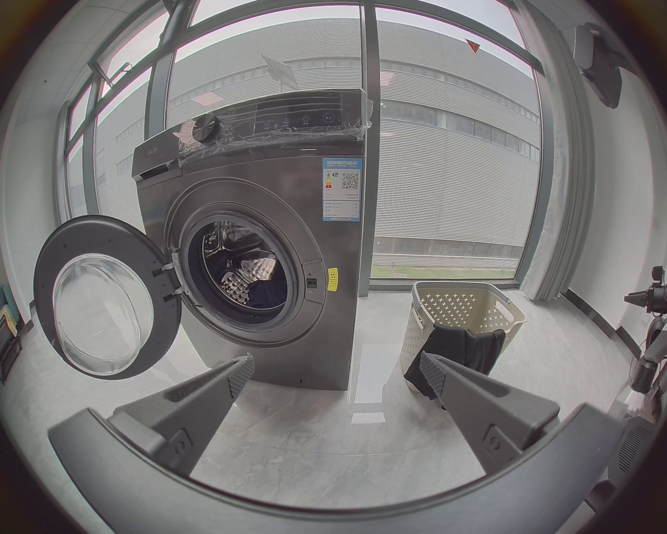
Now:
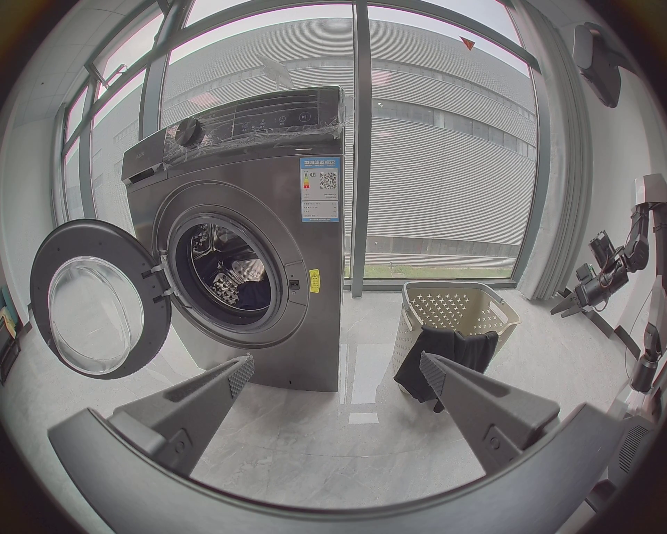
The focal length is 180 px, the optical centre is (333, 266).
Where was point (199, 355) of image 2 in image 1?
[208, 354]
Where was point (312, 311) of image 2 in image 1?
[328, 309]
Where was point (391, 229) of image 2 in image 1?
[392, 230]
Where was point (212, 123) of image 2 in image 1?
[232, 120]
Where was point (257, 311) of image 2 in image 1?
[269, 310]
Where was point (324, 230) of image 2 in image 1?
[345, 229]
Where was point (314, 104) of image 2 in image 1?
[337, 105]
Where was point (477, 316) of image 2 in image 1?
[483, 316]
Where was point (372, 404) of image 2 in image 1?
[378, 403]
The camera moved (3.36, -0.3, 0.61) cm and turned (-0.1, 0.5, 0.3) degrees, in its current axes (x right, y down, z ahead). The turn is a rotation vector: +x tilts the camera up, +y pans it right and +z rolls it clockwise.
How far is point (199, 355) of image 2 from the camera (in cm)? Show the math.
Same point in image 1: (208, 354)
Lens distortion: too large to triangulate
Depth ≈ 54.2 cm
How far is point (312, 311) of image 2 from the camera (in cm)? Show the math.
Same point in image 1: (328, 309)
Lens distortion: small
Without the rotation = (328, 309) rotated by (0.1, -0.5, -0.3) degrees = (327, 309)
Shift in x = 327 - 312 = 15 px
Pixels from centre = 327 - 333 = -6 px
Depth = (focal length * move right - pixels from centre * move ahead) / shift = (180 * 3.36 - (-6) * 0.61) / 15 = (604.8 - (-3.66)) / 15 = 608.46 / 15 = 40.6 cm
